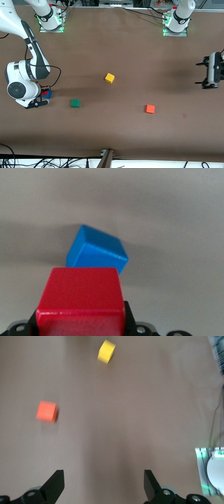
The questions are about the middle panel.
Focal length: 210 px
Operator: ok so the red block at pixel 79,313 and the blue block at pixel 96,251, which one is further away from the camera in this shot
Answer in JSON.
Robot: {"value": "blue block"}
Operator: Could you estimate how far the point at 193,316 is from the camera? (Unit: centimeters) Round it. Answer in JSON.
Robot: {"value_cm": 33}
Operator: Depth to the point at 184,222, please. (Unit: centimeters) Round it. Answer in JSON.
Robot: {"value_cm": 25}
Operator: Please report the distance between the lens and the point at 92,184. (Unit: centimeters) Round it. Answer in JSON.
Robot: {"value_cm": 21}
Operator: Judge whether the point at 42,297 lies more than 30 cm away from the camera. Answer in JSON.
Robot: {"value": false}
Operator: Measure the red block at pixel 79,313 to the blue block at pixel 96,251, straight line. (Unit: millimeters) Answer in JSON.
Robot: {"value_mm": 88}
